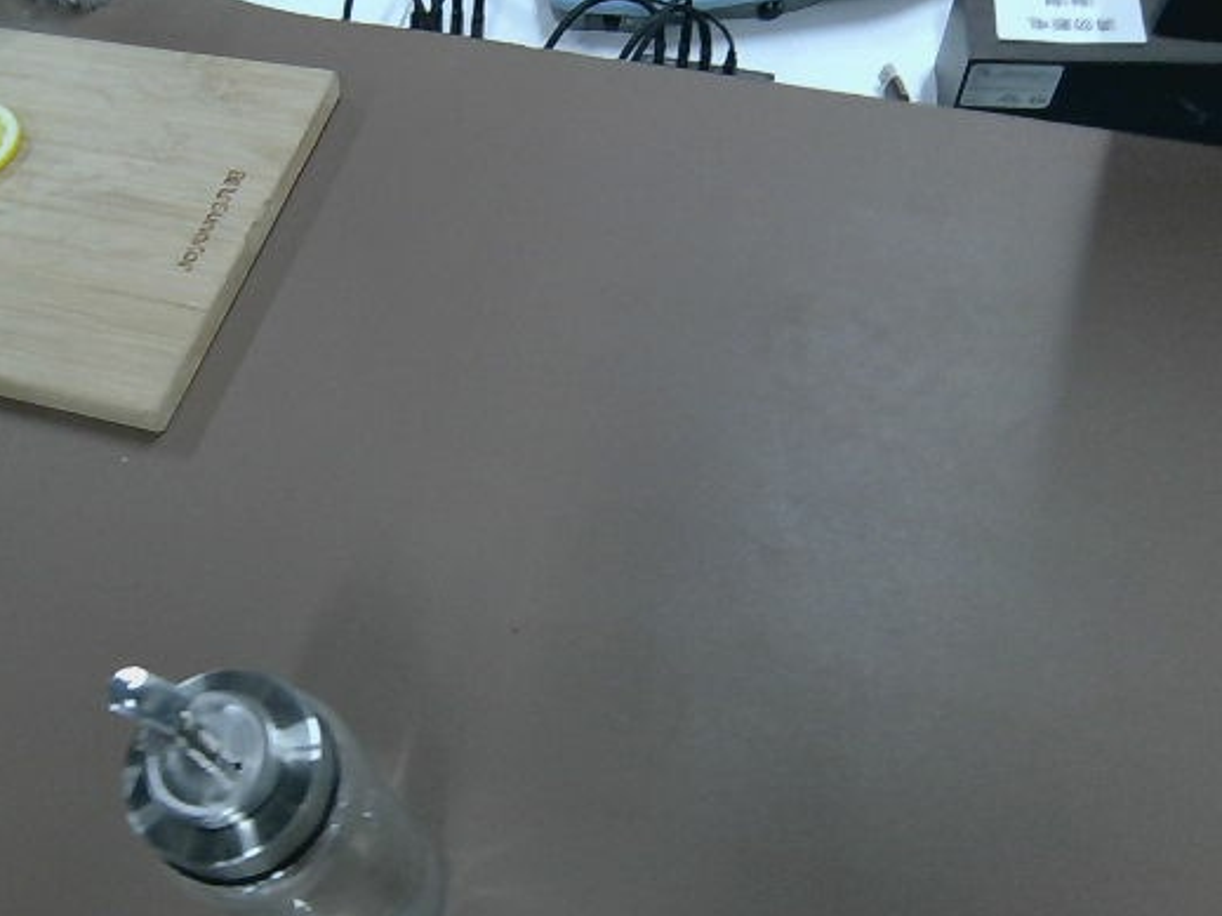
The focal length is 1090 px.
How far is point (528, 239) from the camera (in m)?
0.55
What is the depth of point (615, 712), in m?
0.43
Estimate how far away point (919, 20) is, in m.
0.73
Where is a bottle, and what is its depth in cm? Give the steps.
Location: (250, 787)
Endpoints: (194, 889), (349, 734)
Span in pixels = √((349 - 194)² + (889 - 734)²) = 219 px
Actual span ≈ 5.4 cm
Distance from the camera = focal length × actual span / span in pixels = 1090 × 5.4 / 219 = 26.9 cm
